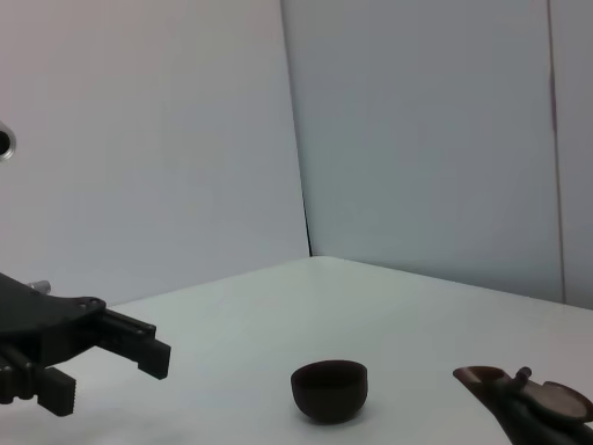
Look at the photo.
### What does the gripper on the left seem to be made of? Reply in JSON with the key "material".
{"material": "plastic"}

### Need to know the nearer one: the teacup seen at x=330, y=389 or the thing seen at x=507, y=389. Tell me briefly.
That would be the thing seen at x=507, y=389.

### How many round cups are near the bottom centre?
There is one round cup.

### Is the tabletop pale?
Yes, the tabletop is pale.

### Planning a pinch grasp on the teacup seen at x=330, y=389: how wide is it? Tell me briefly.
That'd be about 4.8 cm.

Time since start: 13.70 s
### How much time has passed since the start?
13.70 s have passed since the start.

